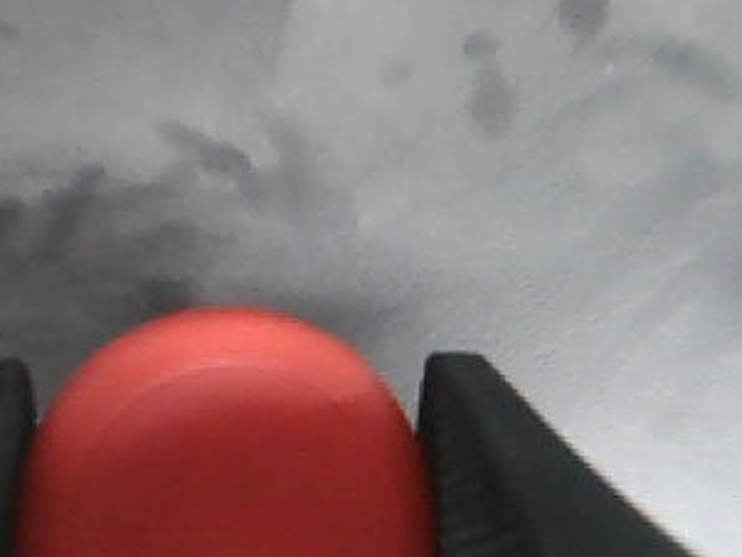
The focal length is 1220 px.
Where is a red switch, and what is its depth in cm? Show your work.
Location: (223, 533)
Edges: (18, 536), (432, 536)
Apparent size = 432 - 18 = 414 px
Physical size ≈ 3.3 cm
Distance from the camera = focal length · physical size / apparent size = 1220 · 3.3 / 414 = 9.7 cm
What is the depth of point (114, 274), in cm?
21.1
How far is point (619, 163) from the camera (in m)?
0.22
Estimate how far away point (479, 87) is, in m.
0.22
